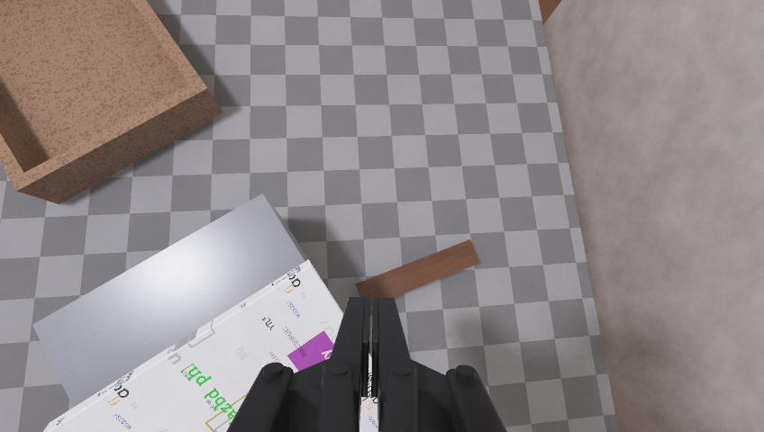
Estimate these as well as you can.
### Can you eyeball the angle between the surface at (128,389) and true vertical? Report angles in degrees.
63 degrees

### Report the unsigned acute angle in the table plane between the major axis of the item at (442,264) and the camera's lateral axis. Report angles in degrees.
21 degrees

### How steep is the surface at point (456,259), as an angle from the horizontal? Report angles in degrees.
0 degrees

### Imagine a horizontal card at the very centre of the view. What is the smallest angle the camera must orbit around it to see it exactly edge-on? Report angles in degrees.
76 degrees

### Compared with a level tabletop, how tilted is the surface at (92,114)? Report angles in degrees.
0 degrees

